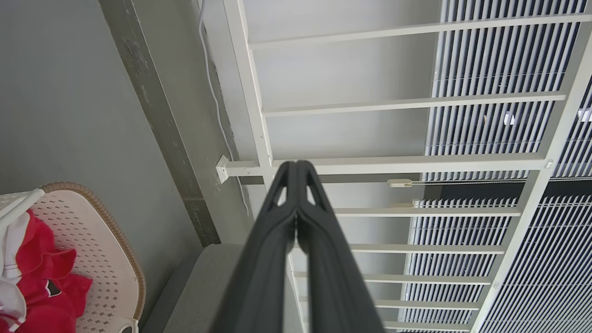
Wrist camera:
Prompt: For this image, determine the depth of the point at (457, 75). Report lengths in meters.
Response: About 0.711 meters.

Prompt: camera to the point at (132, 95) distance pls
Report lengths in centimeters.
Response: About 63.3 centimeters.

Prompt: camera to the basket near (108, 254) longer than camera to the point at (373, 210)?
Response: No.

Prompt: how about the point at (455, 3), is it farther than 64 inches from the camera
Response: No.

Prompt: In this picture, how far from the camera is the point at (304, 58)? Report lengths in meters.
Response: About 0.939 meters.

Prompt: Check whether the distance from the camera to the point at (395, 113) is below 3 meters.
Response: Yes.

